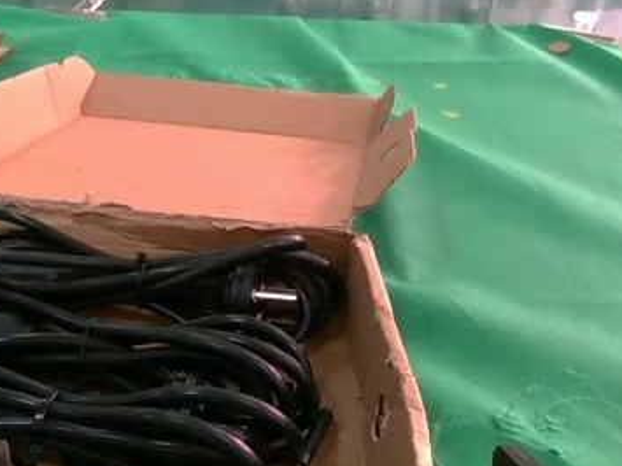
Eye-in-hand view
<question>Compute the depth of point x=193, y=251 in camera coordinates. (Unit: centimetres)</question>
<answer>35.1 cm.</answer>
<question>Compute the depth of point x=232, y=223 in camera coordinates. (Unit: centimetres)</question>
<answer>34.4 cm.</answer>
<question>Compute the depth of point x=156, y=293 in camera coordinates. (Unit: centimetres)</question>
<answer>32.4 cm.</answer>
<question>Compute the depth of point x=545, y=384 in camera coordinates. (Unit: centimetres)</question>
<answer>33.6 cm.</answer>
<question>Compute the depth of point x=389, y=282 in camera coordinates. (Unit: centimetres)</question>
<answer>38.3 cm.</answer>
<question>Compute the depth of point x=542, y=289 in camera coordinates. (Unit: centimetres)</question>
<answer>39.0 cm.</answer>
